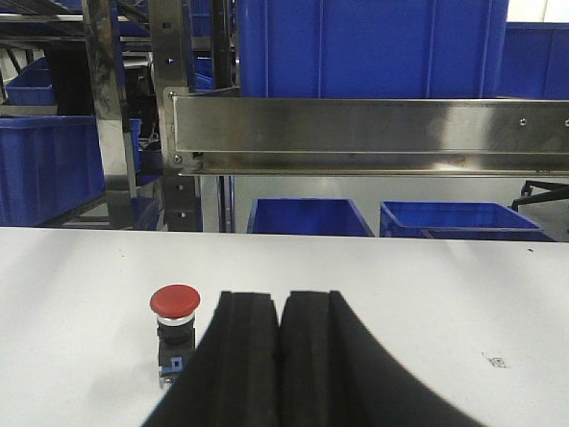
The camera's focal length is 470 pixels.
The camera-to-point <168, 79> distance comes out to 0.70 metres.
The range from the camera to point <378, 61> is 0.60 metres.
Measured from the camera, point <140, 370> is 0.39 metres away.
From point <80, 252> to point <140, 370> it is 0.24 metres.
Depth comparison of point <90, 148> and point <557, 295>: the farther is point <90, 148>.
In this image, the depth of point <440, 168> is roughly 0.64 metres.
